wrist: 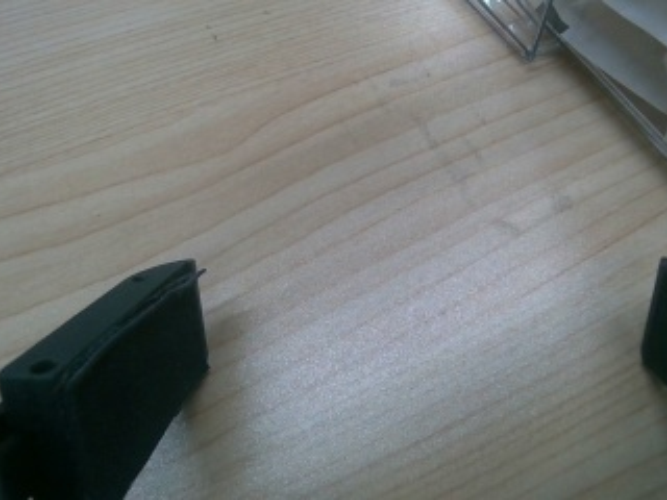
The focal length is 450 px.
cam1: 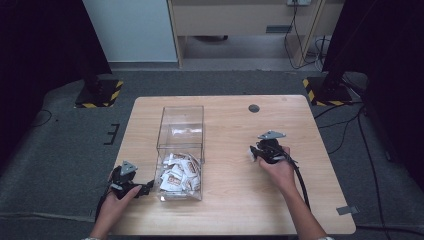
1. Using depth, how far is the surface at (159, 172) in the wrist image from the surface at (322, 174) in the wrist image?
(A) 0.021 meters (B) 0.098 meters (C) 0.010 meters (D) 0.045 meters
(D)
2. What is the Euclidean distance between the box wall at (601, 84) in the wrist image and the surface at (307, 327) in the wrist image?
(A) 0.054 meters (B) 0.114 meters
(B)
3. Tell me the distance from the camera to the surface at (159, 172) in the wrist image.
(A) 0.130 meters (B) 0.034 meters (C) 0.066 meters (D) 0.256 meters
(A)
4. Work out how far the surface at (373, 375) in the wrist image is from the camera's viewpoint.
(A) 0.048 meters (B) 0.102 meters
(B)
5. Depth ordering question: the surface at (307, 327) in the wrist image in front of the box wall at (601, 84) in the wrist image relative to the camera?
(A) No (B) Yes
(B)
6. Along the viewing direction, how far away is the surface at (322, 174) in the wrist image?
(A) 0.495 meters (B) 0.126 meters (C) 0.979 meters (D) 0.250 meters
(B)
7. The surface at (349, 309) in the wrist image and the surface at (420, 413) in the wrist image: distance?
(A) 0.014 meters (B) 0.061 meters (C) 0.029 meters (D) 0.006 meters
(C)
